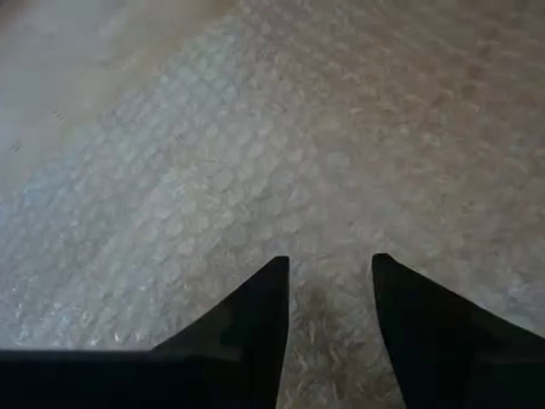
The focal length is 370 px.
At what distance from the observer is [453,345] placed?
2.37 inches

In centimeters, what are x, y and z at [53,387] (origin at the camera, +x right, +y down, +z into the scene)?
(-2.1, 1.8, 3.6)

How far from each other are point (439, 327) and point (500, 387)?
0.057 ft

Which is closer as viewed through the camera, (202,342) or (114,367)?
(114,367)

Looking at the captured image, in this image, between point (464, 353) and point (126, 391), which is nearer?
point (126, 391)

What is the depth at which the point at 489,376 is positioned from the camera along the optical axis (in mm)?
50

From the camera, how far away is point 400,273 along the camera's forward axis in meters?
0.089

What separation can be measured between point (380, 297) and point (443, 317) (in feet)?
0.095

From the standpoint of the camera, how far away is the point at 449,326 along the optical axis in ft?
0.207

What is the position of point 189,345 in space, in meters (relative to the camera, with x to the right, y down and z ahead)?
(-0.013, 0.022, 0.058)

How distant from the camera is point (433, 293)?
0.250ft

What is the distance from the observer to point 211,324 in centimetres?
6.6

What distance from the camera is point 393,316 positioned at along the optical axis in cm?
8.7

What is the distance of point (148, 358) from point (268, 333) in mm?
39

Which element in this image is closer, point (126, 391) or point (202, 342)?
point (126, 391)

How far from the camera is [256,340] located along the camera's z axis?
62 mm

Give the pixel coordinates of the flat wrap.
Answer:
(326, 330)
